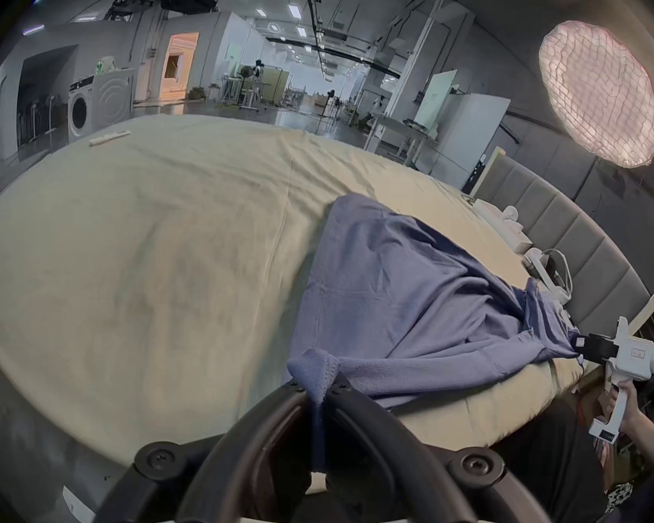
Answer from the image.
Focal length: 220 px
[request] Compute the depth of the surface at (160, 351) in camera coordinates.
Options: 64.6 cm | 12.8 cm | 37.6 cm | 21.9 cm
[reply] 12.8 cm
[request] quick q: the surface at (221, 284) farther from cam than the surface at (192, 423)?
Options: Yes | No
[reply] Yes
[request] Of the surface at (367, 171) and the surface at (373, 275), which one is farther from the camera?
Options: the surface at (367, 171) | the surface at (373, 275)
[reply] the surface at (367, 171)
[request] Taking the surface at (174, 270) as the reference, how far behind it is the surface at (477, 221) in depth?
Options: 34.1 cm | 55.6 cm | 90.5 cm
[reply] 55.6 cm
